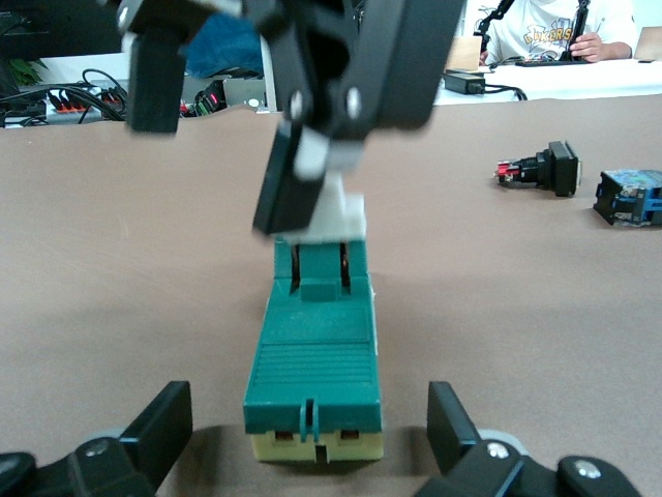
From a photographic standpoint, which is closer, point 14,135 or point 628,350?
point 628,350

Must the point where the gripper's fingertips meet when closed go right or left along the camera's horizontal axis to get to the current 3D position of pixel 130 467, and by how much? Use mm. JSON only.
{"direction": "left", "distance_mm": 40}

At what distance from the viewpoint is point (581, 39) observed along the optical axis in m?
1.296

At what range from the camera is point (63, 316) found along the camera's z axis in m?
0.213

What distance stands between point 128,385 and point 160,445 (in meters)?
0.054

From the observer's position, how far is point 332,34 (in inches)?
4.87

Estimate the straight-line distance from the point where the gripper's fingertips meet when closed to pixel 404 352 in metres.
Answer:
0.048

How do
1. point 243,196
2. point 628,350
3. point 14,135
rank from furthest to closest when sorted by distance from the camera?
1. point 14,135
2. point 243,196
3. point 628,350

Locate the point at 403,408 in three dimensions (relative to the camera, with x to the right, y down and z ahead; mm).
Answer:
(27, 60, 153)

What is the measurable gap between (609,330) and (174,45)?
235 mm

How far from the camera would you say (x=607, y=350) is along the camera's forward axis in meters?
0.175

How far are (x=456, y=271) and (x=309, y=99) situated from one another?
0.499 feet

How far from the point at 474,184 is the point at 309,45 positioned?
0.268 meters

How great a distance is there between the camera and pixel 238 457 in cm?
13.9

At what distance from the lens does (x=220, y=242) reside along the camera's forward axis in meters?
0.279

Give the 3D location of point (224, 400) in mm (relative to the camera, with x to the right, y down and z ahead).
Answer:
(-44, 59, 161)

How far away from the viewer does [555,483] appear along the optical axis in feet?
0.320

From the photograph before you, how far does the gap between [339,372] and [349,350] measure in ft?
0.034

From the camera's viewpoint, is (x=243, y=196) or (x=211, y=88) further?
(x=211, y=88)

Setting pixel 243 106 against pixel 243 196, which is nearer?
pixel 243 196

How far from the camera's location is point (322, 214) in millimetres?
165

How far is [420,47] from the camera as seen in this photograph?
0.101 meters

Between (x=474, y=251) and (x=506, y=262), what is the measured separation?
0.021 m

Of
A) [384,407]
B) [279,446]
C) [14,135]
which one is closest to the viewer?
[279,446]

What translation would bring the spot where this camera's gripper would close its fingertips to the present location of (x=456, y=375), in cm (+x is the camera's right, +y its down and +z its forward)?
(6.1, -1.1, 0.2)

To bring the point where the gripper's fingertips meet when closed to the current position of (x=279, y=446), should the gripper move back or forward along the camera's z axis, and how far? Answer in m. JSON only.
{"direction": "back", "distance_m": 0.035}

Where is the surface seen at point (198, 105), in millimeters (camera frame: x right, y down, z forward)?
(-256, -278, 750)
